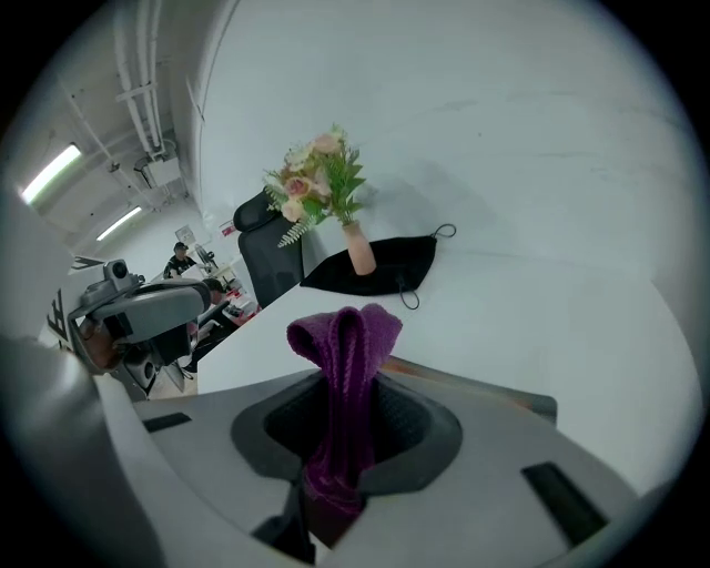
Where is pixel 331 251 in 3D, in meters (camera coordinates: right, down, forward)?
(-0.096, -0.142, 0.701)

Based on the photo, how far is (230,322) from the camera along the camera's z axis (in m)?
0.81

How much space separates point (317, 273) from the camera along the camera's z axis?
1.588 feet

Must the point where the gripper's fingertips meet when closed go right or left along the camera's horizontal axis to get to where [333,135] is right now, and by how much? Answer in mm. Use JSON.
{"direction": "left", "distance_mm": 23}

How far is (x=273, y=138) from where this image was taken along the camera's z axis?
49.7cm

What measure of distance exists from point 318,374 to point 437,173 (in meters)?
0.40

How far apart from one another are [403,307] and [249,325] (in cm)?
39.1

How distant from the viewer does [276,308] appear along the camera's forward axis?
0.43 m

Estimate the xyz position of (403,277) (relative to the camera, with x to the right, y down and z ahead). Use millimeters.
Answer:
(84, -12, 279)

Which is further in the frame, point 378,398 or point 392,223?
point 392,223

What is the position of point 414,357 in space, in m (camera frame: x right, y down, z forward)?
(0.076, 0.092, 0.194)

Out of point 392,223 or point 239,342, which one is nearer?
point 239,342

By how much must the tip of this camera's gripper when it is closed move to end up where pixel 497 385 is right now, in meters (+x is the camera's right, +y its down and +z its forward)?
(0.154, 0.050, 0.018)

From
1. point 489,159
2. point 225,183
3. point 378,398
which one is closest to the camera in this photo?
point 378,398

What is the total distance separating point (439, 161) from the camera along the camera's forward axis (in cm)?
27.6

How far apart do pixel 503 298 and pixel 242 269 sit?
1.56m

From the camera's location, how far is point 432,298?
0.27 metres

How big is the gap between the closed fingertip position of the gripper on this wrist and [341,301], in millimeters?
255

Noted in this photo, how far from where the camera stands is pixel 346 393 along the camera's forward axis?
0.275 feet

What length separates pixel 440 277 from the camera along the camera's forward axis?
31.2 cm

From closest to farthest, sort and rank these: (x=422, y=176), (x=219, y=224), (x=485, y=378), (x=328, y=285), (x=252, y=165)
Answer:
(x=485, y=378), (x=422, y=176), (x=328, y=285), (x=252, y=165), (x=219, y=224)

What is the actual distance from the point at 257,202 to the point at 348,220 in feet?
2.19

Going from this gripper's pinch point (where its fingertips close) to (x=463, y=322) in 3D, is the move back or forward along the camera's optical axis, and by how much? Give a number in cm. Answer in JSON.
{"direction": "forward", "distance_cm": 10.4}

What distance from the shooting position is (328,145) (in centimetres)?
20.2

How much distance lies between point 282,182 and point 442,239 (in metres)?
0.36

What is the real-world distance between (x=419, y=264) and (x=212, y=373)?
20.63 inches

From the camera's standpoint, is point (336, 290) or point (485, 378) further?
point (336, 290)
